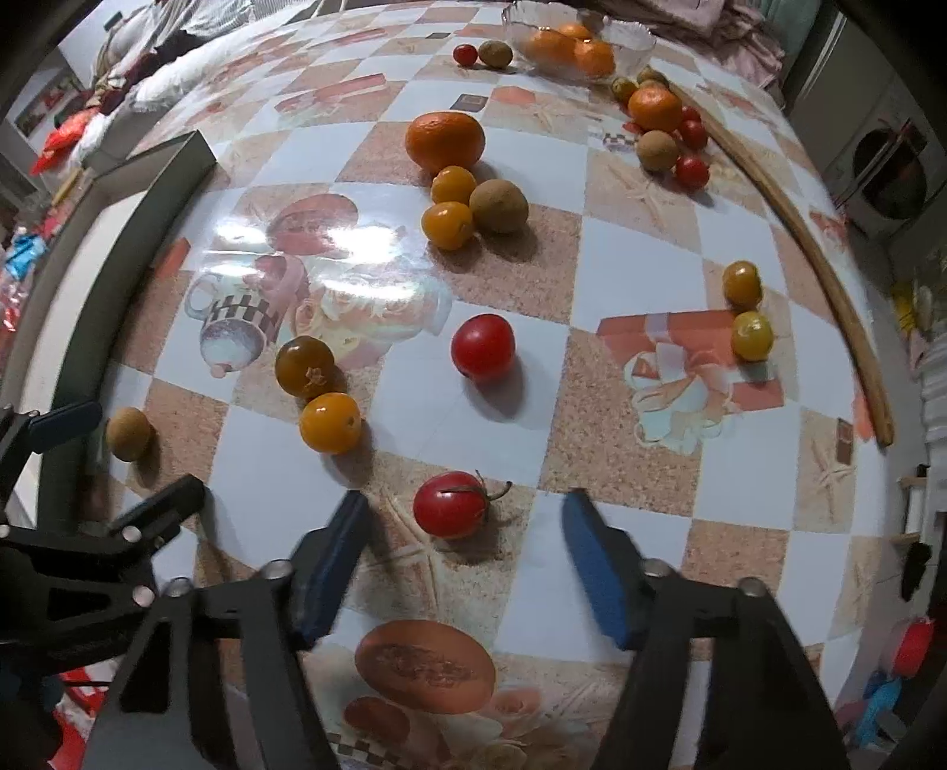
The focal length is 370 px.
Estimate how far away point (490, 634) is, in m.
0.11
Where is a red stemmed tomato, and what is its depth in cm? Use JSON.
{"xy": [449, 504], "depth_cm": 10.7}
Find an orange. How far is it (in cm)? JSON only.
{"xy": [444, 141], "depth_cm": 13.3}
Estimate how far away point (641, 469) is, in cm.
12.4
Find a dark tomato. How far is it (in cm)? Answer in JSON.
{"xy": [305, 366], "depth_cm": 11.9}
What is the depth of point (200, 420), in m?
0.14
